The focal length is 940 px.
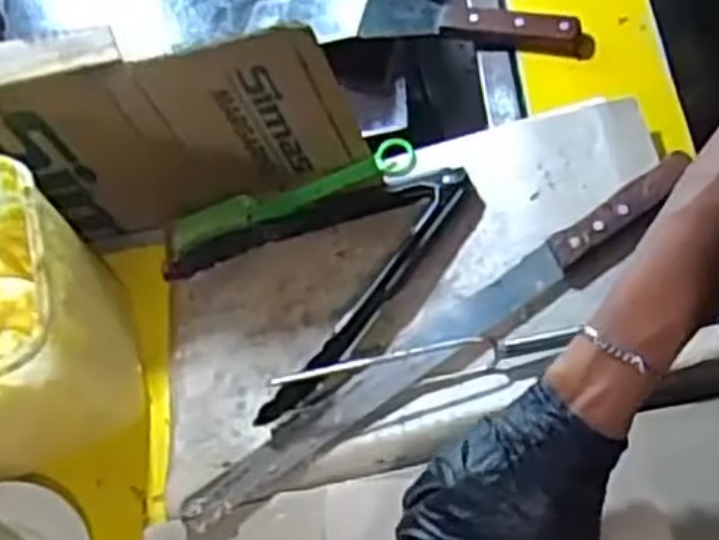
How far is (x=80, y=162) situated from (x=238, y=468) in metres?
0.251

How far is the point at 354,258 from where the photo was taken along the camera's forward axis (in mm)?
711

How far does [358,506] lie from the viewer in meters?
0.614

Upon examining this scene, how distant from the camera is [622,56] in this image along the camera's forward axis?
2.487 ft

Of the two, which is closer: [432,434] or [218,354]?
[432,434]

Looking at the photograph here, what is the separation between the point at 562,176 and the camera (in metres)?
0.690

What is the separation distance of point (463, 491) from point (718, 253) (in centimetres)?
19.1

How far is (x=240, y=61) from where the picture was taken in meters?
0.646

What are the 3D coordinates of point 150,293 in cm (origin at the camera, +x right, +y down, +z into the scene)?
(-15.1, 1.7, 74.6)

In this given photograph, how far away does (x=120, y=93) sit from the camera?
66.2cm

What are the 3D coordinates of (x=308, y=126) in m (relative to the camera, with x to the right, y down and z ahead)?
(-0.034, -0.106, 0.706)

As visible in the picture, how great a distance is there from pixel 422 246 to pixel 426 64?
34.2cm

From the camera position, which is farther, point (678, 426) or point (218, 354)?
point (218, 354)

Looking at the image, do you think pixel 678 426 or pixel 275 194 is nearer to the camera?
pixel 678 426

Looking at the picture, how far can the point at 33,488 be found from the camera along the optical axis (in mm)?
684

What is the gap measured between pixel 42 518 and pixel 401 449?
0.238 meters

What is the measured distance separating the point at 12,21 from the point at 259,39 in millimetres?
420

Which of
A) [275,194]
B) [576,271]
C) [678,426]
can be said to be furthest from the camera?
[275,194]

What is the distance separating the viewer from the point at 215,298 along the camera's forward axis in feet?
2.409

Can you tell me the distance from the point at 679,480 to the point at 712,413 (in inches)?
1.98

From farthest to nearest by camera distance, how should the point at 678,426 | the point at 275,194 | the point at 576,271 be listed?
the point at 275,194 > the point at 576,271 > the point at 678,426

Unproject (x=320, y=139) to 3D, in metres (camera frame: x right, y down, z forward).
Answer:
(-0.026, -0.097, 0.717)

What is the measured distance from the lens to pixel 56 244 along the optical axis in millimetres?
656
